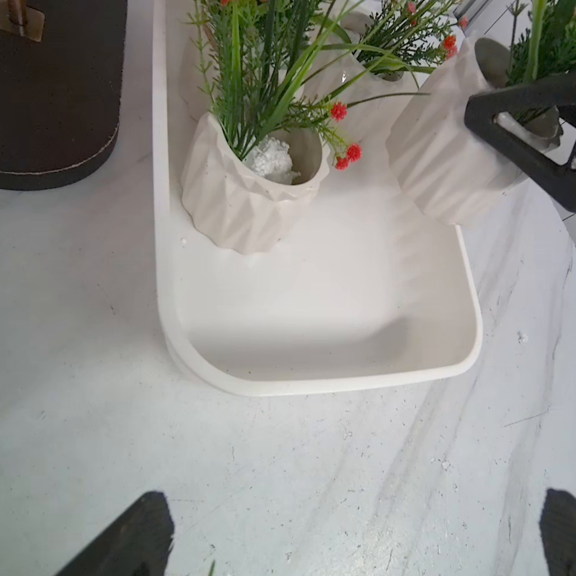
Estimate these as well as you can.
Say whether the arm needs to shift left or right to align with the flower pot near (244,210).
Left

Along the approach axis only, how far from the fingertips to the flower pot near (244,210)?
19.0 centimetres

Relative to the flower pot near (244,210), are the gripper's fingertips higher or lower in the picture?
Lower

